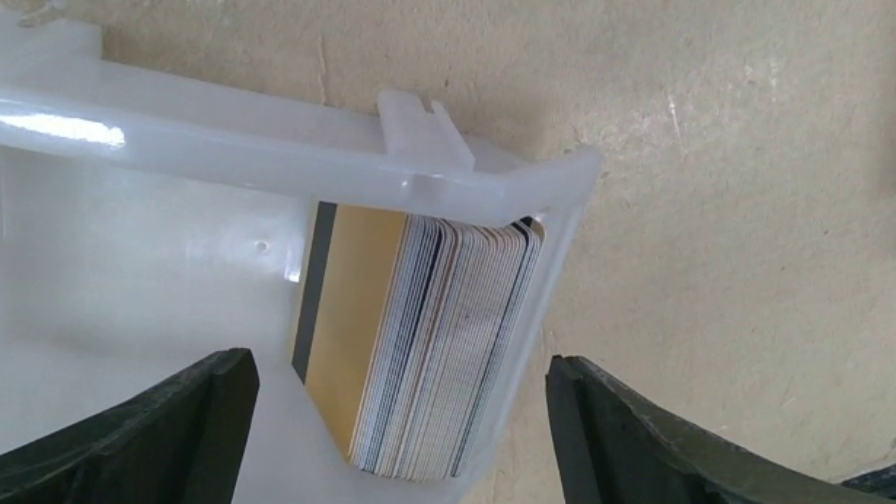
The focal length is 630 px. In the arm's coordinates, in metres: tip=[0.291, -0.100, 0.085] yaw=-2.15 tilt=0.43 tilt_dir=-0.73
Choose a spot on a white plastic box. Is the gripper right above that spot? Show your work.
White plastic box: pixel (61, 197)
Spot straight below the gripper: (397, 321)
Offset right in the image ≈ -0.104 m
Offset up in the image ≈ 0.020 m
Image right, in the arm's axes = (cos(yaw), sin(yaw)) = (cos(-2.15), sin(-2.15)) = (-0.547, -0.837)
Image up, in the arm's axes = (-sin(yaw), cos(yaw)) = (0.837, -0.547)
Move = offset right × image right + offset up × image up = -0.104 × (-0.547, -0.837) + 0.020 × (0.837, -0.547) = (0.074, 0.076) m
Goal = tip + move = (0.291, -0.100) + (0.074, 0.076) = (0.365, -0.024) m
Length of the move = √(0.074² + 0.076²) = 0.106 m
Lined up (within 0.02 m)? 0.106 ≥ 0.02, so no
